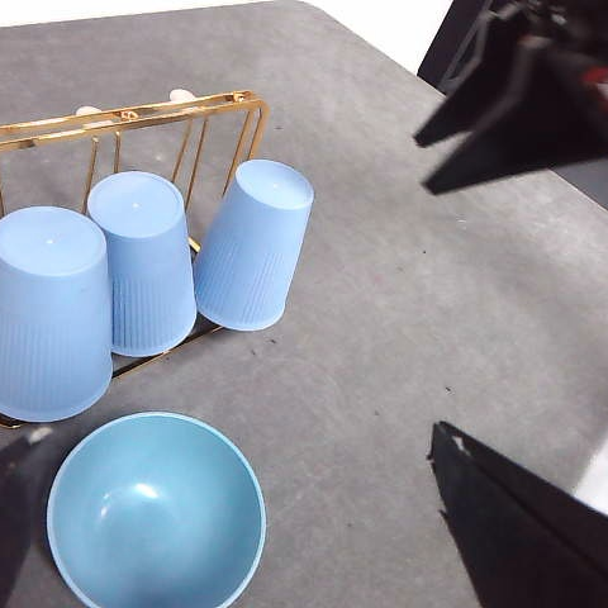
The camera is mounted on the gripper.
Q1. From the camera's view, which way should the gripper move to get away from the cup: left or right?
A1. Right

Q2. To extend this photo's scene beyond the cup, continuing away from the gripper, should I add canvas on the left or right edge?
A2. Left

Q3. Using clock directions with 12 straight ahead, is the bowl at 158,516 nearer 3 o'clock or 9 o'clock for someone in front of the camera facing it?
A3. 3 o'clock

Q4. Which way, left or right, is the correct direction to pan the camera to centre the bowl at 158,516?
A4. Left

